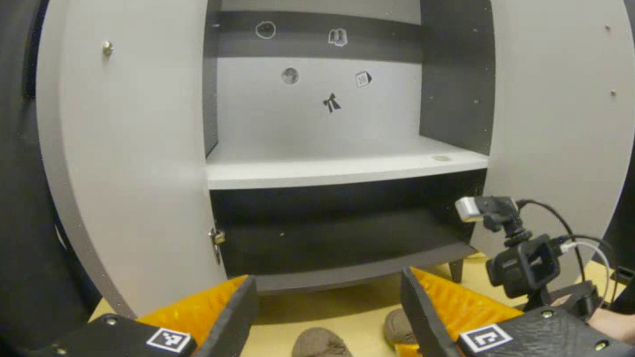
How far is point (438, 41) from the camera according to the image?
1.604 feet

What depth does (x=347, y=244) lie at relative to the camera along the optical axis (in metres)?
0.509

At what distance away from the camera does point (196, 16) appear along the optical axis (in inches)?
8.86

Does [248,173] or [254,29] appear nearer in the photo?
[248,173]

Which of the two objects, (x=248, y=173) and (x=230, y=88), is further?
(x=230, y=88)

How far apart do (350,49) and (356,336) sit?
61.3 cm

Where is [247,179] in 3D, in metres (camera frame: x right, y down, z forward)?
(-0.084, 0.003, 0.332)

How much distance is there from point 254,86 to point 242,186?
10.40 inches

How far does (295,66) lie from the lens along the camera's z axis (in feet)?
1.643

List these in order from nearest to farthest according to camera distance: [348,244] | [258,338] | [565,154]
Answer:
[565,154] < [258,338] < [348,244]

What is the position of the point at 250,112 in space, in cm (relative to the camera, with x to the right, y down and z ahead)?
(-12.9, -14.0, 51.4)

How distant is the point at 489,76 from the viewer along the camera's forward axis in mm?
387

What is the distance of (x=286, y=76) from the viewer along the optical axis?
1.654 ft

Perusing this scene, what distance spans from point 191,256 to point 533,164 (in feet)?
1.520

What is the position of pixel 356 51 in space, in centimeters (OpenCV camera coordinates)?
(8.1, -29.2, 51.8)

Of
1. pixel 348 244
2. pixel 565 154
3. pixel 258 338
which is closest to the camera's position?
pixel 565 154

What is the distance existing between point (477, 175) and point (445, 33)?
1.090 feet

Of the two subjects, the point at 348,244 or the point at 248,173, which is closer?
the point at 248,173

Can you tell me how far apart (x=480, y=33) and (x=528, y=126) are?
8.35 inches

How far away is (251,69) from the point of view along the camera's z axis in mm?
482

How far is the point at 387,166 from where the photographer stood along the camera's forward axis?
0.393 meters

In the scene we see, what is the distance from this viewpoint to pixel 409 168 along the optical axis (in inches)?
14.97

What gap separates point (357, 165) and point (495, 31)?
0.351 metres
